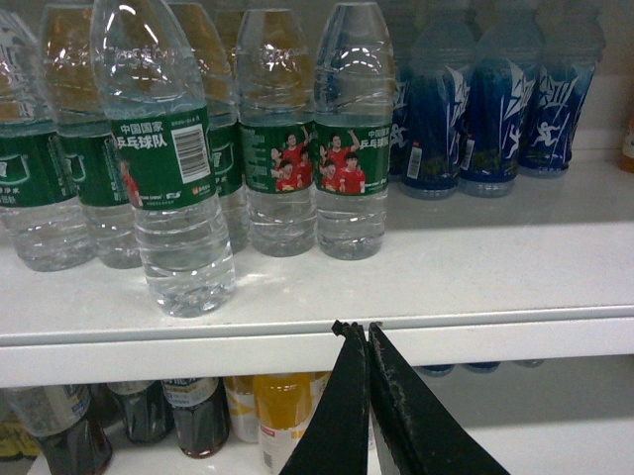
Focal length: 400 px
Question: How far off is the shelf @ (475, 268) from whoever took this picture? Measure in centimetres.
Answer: 33.7

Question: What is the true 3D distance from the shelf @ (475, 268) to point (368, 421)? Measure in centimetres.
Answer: 29.6

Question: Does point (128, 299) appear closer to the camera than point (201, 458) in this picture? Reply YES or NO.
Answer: YES

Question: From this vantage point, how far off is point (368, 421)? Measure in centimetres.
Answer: 6.8

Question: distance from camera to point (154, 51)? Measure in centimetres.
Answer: 21.3

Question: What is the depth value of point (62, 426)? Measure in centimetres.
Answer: 41.7

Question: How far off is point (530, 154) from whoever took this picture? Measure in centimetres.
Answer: 52.1

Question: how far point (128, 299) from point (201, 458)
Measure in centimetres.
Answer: 29.5

